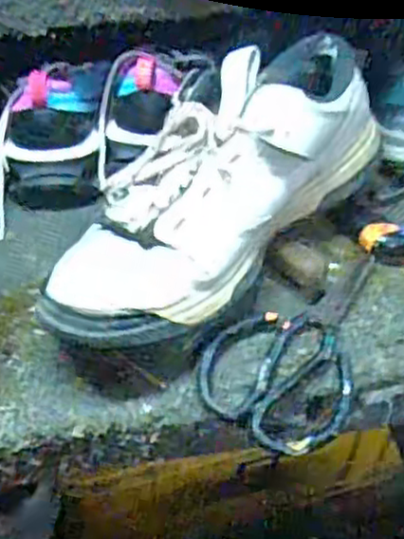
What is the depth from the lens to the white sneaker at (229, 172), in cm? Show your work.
Edges: (53, 333), (351, 45)
Physical size parallel to the image plane ≈ 28.4 cm
Size in the image = sqrt((351 - 53)^2 + (333 - 45)^2) = 414 px
Focal length ≈ 710 px
Distance from the camera = focal length * physical size / size in the image = 710 * 28.4 / 414 = 48.7 cm
